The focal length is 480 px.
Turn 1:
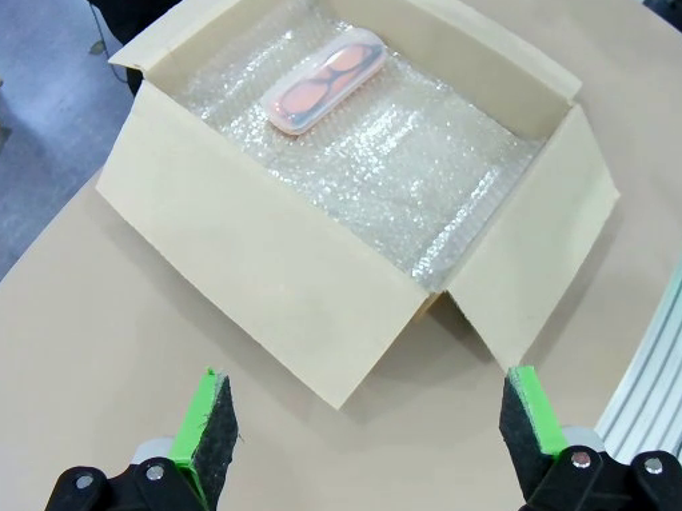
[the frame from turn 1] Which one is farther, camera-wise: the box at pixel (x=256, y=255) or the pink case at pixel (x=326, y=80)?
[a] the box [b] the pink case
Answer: b
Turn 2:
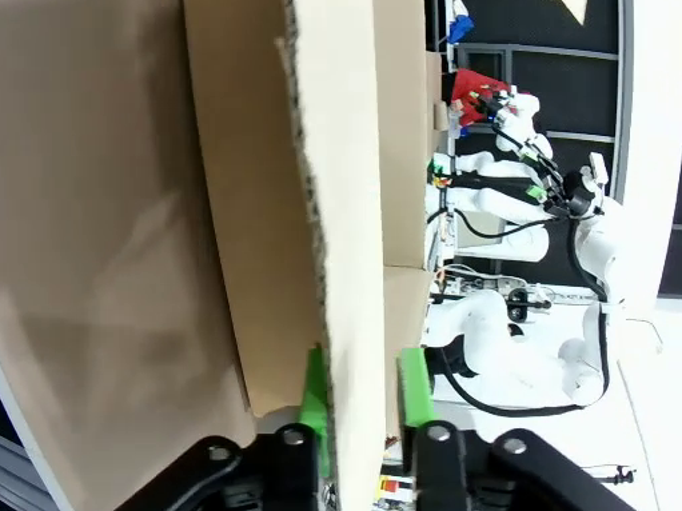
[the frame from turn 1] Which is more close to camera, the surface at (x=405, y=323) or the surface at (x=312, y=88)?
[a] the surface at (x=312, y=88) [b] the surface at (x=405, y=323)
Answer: b
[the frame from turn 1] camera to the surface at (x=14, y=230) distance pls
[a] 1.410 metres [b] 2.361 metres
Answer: a
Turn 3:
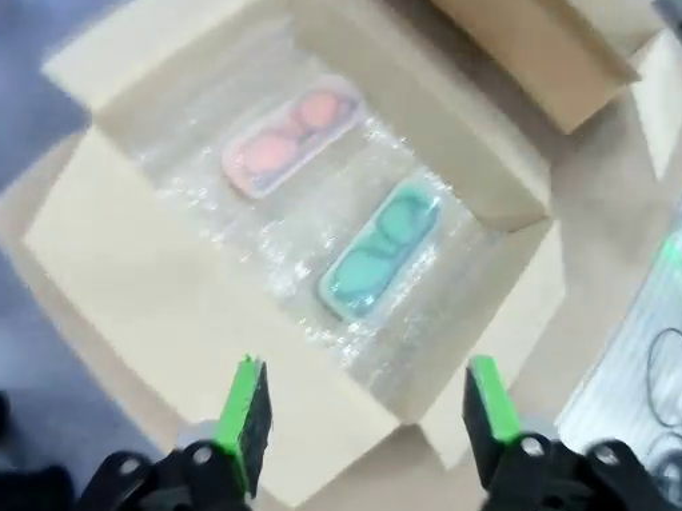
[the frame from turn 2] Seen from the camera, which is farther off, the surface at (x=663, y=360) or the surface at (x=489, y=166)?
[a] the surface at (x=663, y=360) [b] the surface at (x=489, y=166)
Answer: a
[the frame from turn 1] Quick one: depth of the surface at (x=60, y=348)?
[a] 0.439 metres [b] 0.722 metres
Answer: a
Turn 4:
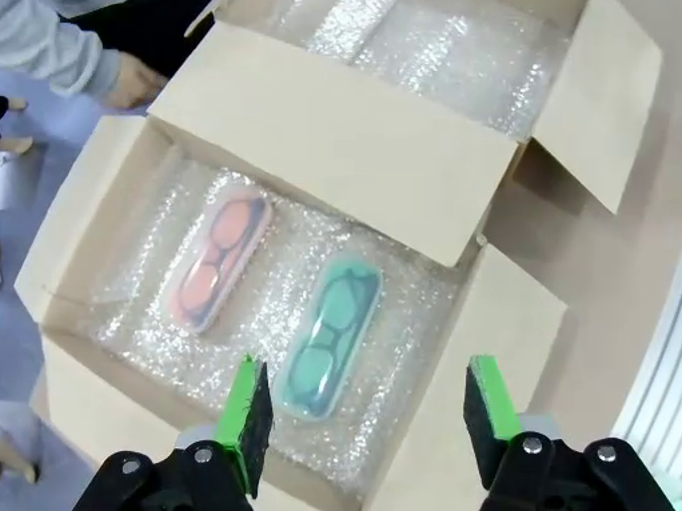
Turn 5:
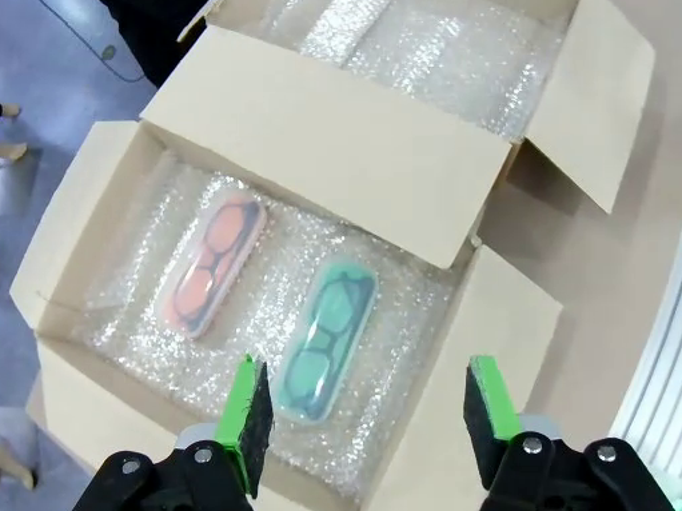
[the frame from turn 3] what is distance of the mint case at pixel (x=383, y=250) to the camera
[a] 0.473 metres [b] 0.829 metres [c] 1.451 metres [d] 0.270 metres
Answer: a
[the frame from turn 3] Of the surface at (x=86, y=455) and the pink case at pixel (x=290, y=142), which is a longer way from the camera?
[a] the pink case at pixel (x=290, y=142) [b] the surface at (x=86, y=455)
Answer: b
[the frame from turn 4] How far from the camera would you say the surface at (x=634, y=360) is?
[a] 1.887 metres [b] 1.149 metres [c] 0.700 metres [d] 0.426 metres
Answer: d
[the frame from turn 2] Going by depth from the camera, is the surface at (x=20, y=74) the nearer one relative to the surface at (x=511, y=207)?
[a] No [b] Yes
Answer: b
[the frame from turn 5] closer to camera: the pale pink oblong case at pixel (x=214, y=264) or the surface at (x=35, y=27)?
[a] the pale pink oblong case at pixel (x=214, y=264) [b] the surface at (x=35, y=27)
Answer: a
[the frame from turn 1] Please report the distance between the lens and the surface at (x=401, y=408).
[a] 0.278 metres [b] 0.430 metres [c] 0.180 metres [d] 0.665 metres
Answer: b
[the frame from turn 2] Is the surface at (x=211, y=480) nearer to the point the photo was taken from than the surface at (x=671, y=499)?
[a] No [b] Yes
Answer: b
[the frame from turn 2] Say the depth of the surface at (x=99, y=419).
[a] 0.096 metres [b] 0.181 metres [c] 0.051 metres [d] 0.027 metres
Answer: b
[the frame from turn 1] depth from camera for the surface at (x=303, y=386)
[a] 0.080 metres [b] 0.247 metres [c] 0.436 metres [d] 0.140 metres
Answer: c
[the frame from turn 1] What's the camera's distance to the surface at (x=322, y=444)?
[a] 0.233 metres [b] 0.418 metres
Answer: b
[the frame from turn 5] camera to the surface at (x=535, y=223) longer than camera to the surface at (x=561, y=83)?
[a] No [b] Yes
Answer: b
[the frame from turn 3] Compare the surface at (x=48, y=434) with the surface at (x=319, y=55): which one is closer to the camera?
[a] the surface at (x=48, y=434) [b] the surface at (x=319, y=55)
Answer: b
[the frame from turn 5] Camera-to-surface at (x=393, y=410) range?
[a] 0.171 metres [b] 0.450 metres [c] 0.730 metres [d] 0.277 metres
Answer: b
